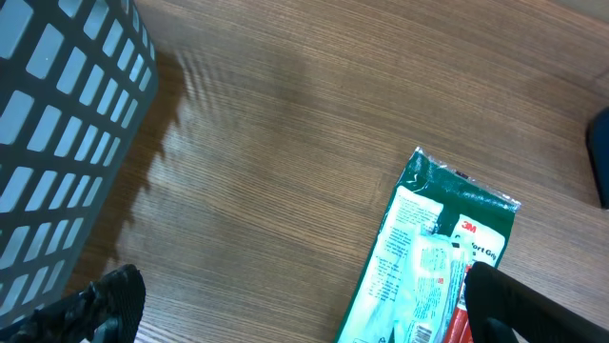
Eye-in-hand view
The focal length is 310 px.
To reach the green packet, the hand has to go right.
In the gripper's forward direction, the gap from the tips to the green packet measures 206 millimeters.
